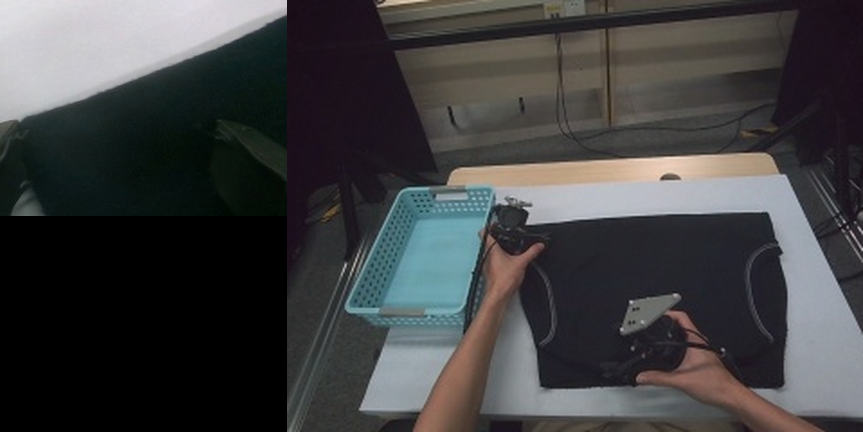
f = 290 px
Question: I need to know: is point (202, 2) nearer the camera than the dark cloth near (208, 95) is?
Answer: no

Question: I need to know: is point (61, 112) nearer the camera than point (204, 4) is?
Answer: yes

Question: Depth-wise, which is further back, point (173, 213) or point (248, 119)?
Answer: Point (248, 119).

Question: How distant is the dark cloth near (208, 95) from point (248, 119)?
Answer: approx 1.6 cm

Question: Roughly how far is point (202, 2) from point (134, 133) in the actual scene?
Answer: approx 9.0 cm

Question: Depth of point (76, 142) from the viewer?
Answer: About 9.2 cm from the camera.

